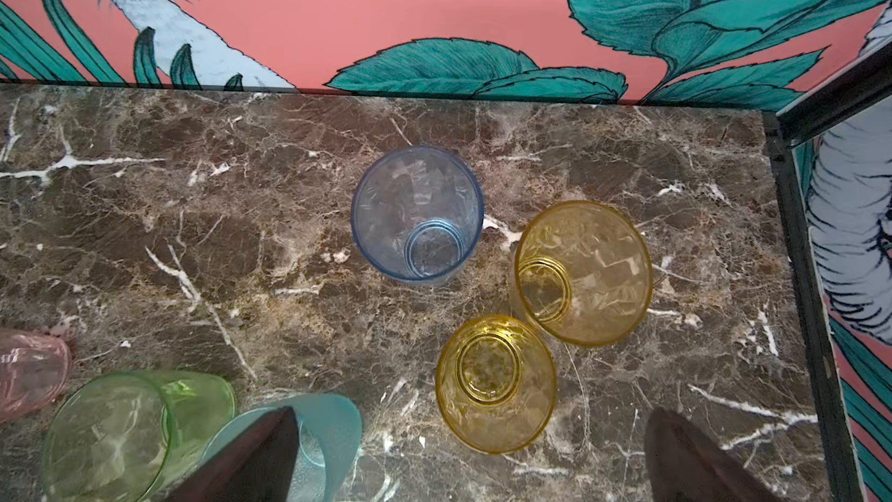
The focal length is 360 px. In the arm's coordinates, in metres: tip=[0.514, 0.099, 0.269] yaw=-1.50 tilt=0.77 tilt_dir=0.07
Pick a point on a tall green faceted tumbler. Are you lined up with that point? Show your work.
Tall green faceted tumbler: at (113, 422)
Where the gripper would land if lowered vertically: (465, 370)
Offset right in the picture ≈ -0.258 m
Offset up in the picture ≈ -0.028 m
Picture right, in the arm's axes = (cos(yaw), sin(yaw)) = (cos(-1.50), sin(-1.50)) = (0.071, -0.997)
Picture up, in the arm's axes = (-sin(yaw), cos(yaw)) = (0.997, 0.071)
Move = offset right · picture right + offset up · picture up = -0.258 · (0.071, -0.997) + (-0.028) · (0.997, 0.071) = (-0.046, 0.255) m
New position = tip + move = (0.514, 0.099) + (-0.046, 0.255) = (0.468, 0.354) m
Distance to move = √((-0.046)² + 0.255²) = 0.259 m
Lined up (within 0.02 m)? 0.259 ≥ 0.02, so no
